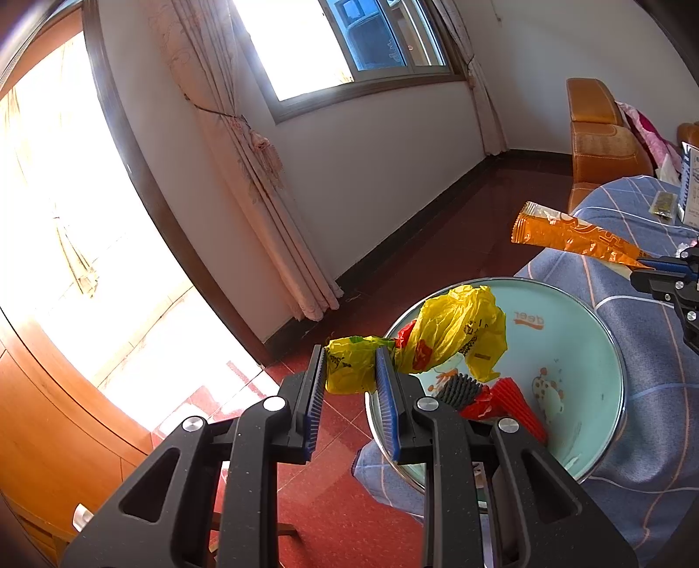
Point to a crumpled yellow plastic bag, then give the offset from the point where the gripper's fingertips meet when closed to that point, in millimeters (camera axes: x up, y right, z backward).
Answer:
(454, 331), offset (14, 50, 10)

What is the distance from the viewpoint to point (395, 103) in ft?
4.063

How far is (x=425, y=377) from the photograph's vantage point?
0.305 meters

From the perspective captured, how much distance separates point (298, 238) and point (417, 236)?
905 millimetres

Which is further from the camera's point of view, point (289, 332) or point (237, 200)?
point (289, 332)

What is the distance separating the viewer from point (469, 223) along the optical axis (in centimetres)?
151.2

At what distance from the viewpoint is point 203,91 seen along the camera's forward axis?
582mm

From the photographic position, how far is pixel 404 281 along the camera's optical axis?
51.39 inches

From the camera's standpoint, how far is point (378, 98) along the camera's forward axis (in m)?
1.153

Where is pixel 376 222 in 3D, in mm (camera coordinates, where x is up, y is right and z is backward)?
(338, 137, -1365)

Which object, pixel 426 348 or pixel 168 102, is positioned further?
pixel 168 102

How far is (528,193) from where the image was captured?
1.562m

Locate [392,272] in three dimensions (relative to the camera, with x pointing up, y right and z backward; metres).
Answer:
(0.076, 0.219, -1.390)

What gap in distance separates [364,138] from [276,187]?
611mm

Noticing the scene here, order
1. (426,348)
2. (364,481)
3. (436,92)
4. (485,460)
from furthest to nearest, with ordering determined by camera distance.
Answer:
(436,92) → (364,481) → (426,348) → (485,460)

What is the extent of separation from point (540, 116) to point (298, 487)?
296.0 centimetres

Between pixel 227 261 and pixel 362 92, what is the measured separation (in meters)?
1.025

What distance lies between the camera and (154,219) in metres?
0.692
